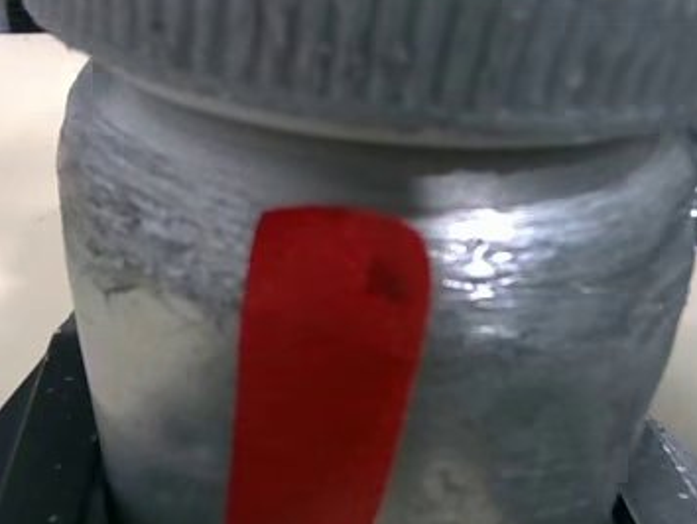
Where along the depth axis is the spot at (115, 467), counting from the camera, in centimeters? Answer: 5.9
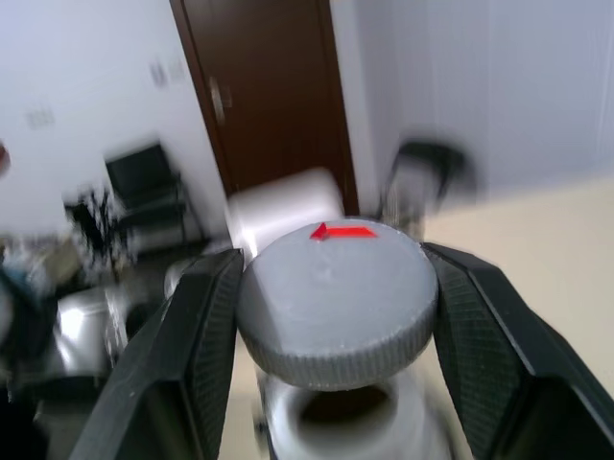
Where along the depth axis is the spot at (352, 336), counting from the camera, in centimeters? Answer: 7.4
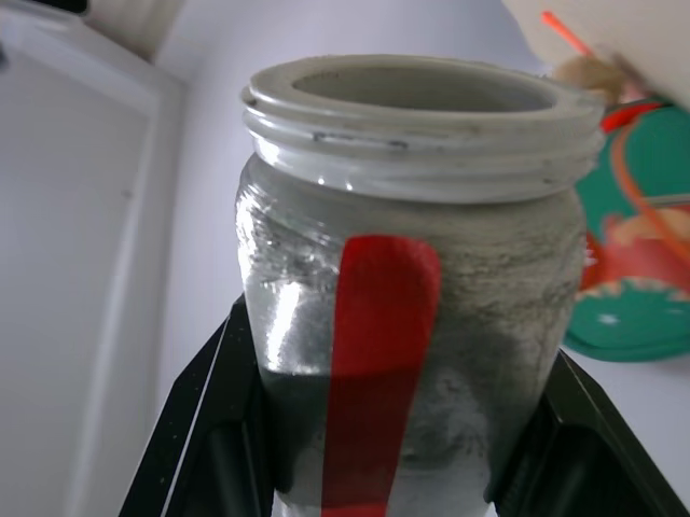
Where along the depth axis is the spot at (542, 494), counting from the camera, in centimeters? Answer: 6.6
